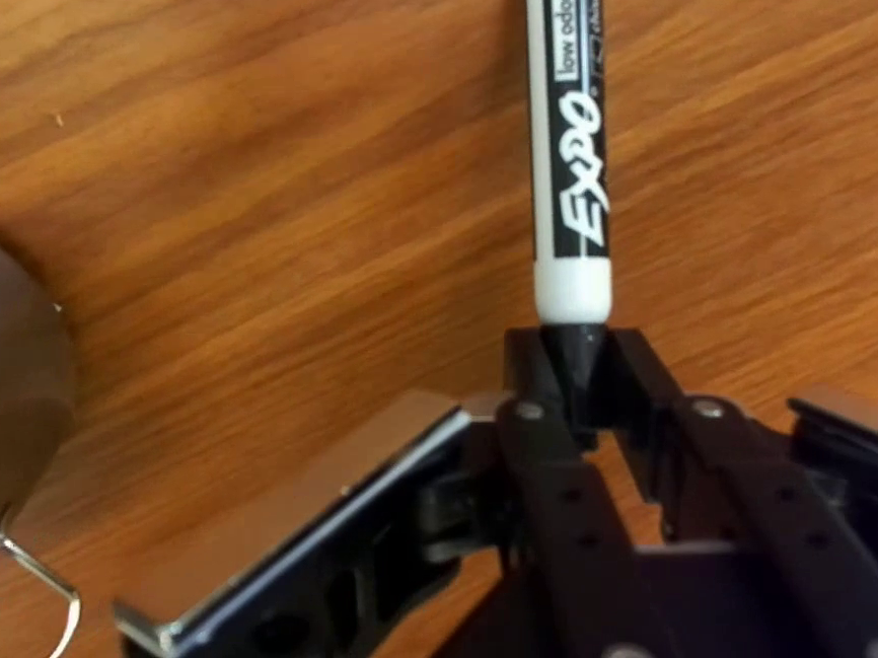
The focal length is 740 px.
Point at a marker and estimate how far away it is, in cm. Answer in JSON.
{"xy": [574, 238], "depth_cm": 16.3}
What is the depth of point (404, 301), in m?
0.204
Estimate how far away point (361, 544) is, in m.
0.107
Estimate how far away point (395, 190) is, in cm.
19.4
